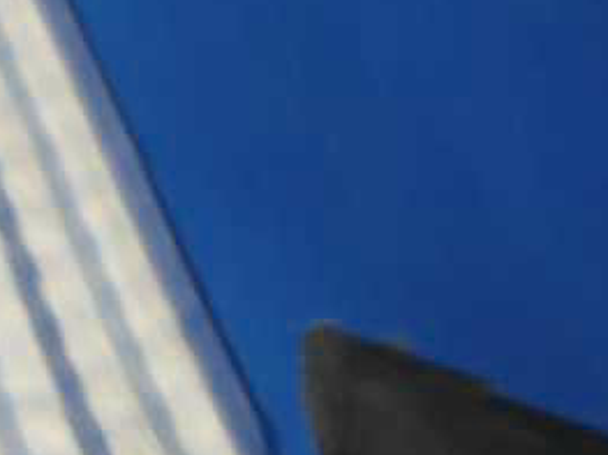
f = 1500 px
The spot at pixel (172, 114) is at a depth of 0.299 m.
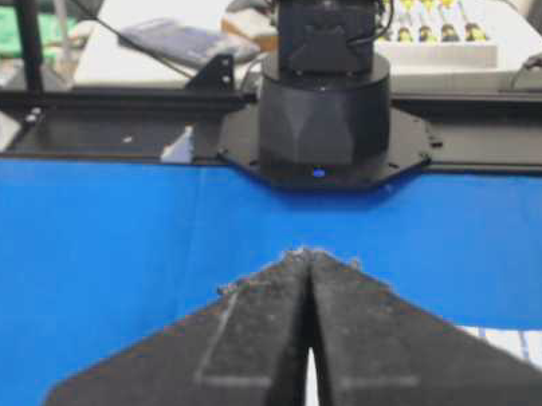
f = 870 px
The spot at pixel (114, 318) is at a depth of 0.597 m.
